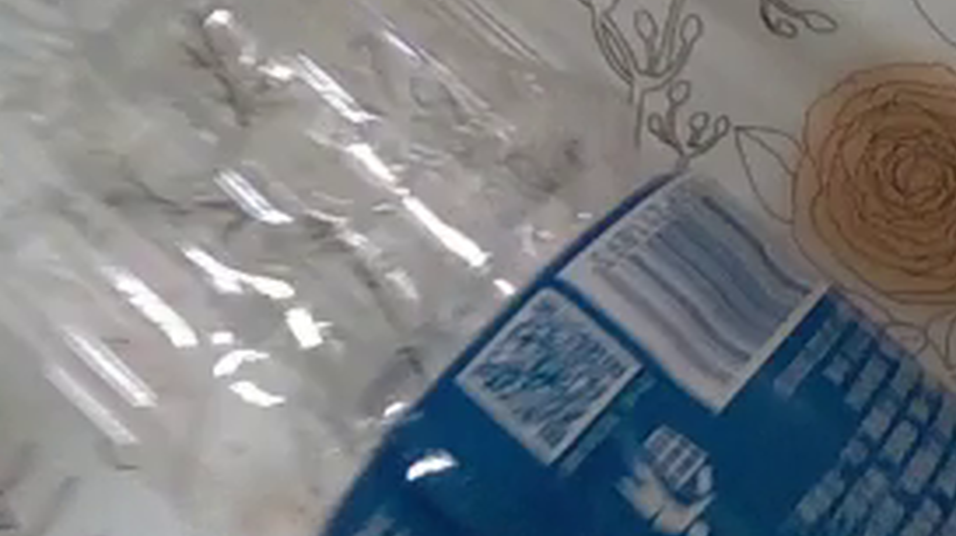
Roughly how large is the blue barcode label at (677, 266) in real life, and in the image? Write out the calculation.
Physical size ≈ 1.8 cm
Edge pixels: (625, 217), (768, 351)
Apparent size = √((768 − 625)² + (351 − 217)²) = 196 px
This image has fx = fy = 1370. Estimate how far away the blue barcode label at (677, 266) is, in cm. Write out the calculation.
Distance from the camera = focal length × physical size ÷ apparent size = 1370 × 1.8 ÷ 196 = 12.6 cm
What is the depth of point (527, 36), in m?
0.200
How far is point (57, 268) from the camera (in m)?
0.133
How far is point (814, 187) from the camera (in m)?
0.199
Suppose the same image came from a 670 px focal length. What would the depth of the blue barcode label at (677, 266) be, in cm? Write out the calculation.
Distance from the camera = focal length × physical size ÷ apparent size = 670 × 1.8 ÷ 196 = 6.2 cm
